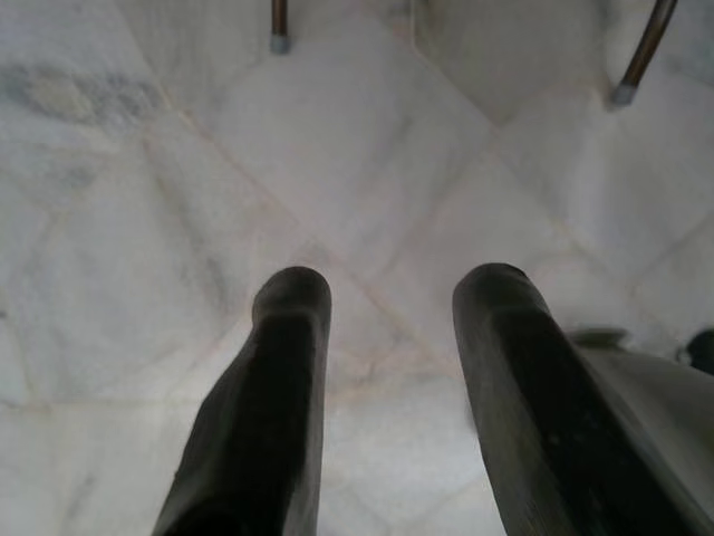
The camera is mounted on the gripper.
(1) Camera-to-surface at <155, 385> range?
Solution: 67.1 cm
(2) Camera-to-surface at <301, 213> range?
Solution: 63.4 cm
(3) Camera-to-surface at <94, 298> range?
Solution: 67.0 cm
(4) Camera-to-surface at <81, 326> range?
Solution: 67.5 cm
(5) Camera-to-surface at <423, 207> range?
Solution: 62.2 cm
